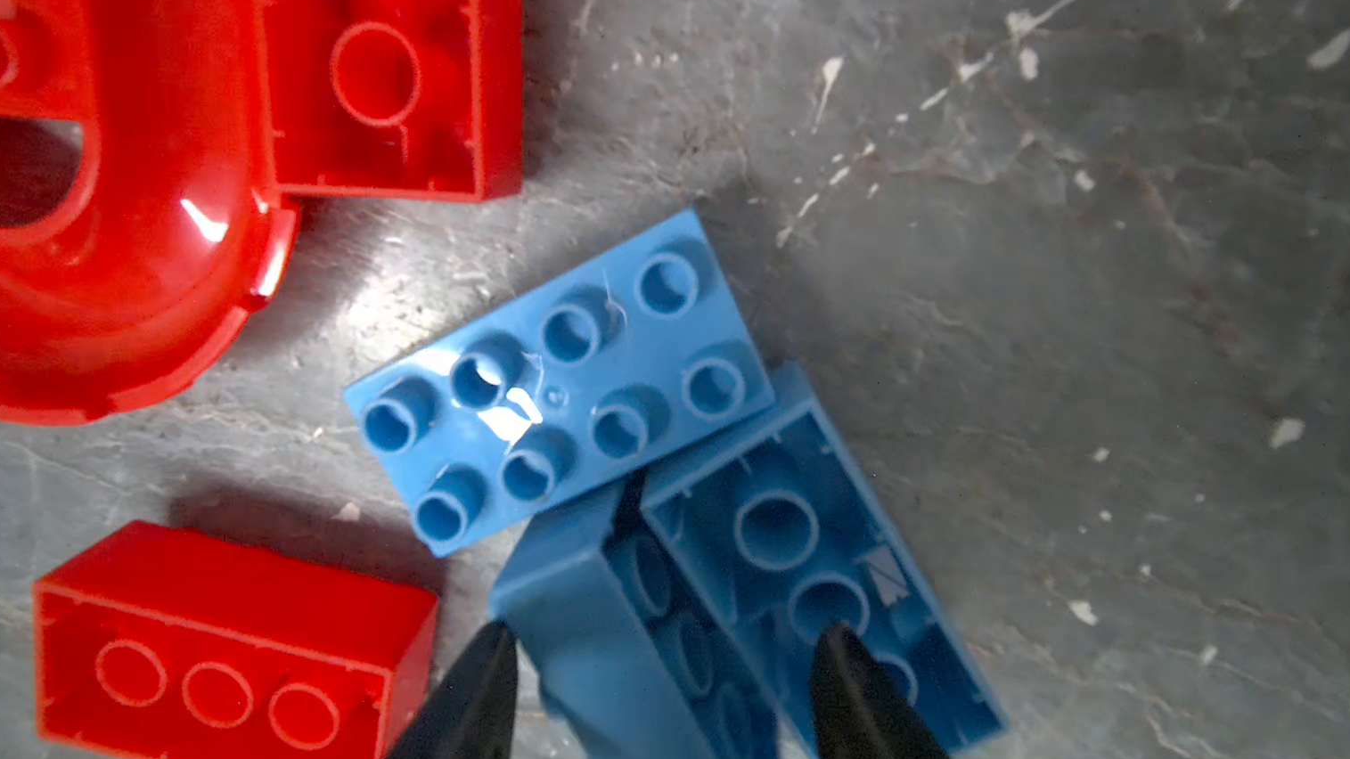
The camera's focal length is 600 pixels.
(1) check: width of the studs-up blue brick @ (565,374) < 0.065 metres? Return a boolean.
Solution: True
(2) Please tell me how long the studs-up blue brick @ (565,374) is. Use m. Leave out the unit.
Solution: 0.062
(3) Using depth, how far is the red arch @ (36,142) from the studs-up blue brick @ (565,374) (m)? Leave out the unit.
Solution: 0.109
